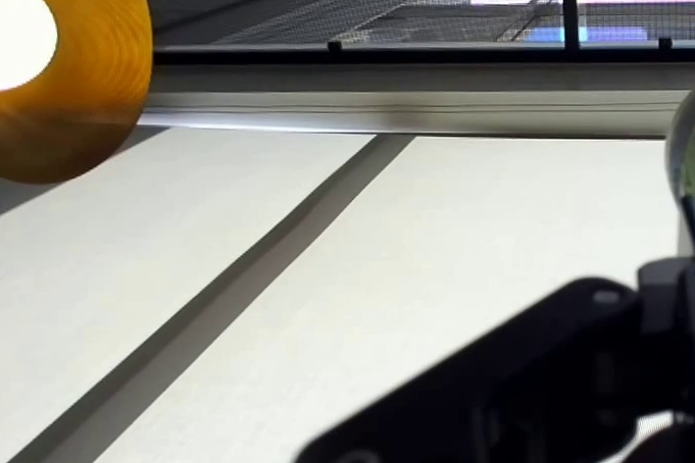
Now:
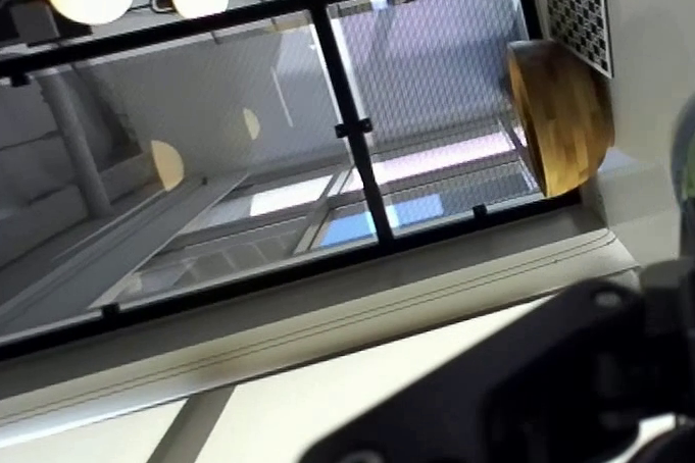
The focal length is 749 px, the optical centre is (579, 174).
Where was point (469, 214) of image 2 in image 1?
[654, 44]
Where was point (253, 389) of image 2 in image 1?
[427, 143]
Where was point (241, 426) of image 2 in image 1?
[407, 172]
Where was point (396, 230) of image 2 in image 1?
[583, 42]
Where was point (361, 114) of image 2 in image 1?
out of view
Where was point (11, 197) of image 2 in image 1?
out of view
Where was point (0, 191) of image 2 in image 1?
out of view
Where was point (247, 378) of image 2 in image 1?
[426, 133]
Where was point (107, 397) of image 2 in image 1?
[318, 115]
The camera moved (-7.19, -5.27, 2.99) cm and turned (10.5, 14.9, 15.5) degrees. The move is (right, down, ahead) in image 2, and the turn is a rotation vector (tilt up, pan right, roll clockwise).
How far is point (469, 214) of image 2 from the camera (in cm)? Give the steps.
Same point in image 1: (654, 44)
Lens distortion: small
Corrected for the turn = (654, 44) rotated by (-10.5, -14.9, -15.5) degrees = (441, 192)
Disparity in x = 441 - 469 = -28 px
Pixels from centre = 441 - 579 = -138 px
Depth = (focal length * move right - pixels from centre * move ahead) / disparity = (749 * (-7.19) - (-138) * 2.99) / (-28) = (-5385.31 - (-412.62)) / (-28) = -4972.69 / (-28) = 177.6 cm
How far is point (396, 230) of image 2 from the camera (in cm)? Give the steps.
Same point in image 1: (583, 42)
Lens distortion: small
Corrected for the turn = (583, 42) rotated by (-10.5, -14.9, -15.5) degrees = (369, 208)
Disparity in x = 369 - 396 = -27 px
Pixels from centre = 369 - 579 = -210 px
Depth = (focal length * move right - pixels from centre * move ahead) / disparity = (749 * (-7.19) - (-210) * 2.99) / (-27) = (-5385.31 - (-627.9)) / (-27) = -4757.41 / (-27) = 176.2 cm
